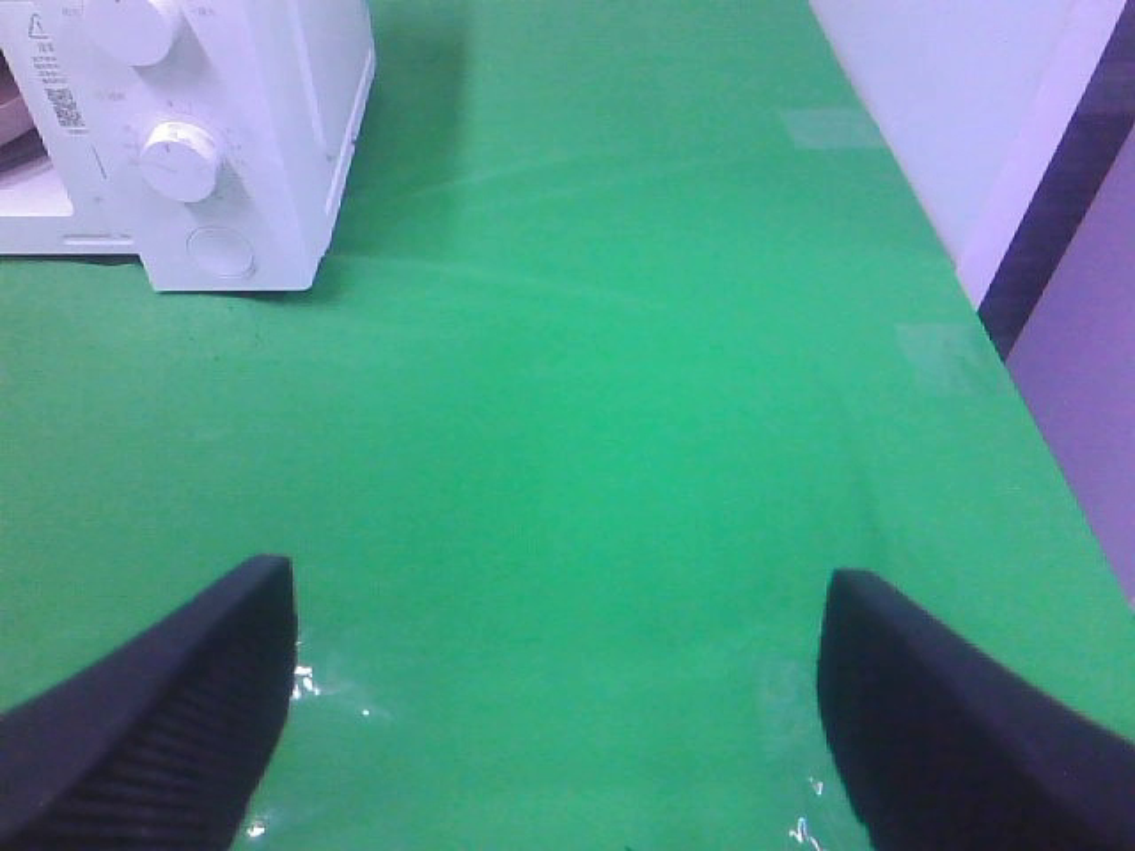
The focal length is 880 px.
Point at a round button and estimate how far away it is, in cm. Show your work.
Location: (135, 31)
Opposite edges: (87, 33), (178, 33)
Size in the image = 178 - 87 = 91 px
Physical size ≈ 3.8 cm
Distance = focal length × physical size / size in the image = 880 × 3.8 / 91 = 36.7 cm
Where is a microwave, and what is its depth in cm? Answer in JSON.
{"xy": [180, 133], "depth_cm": 43.4}
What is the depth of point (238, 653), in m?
0.096
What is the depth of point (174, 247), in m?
0.493
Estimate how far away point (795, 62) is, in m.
0.754
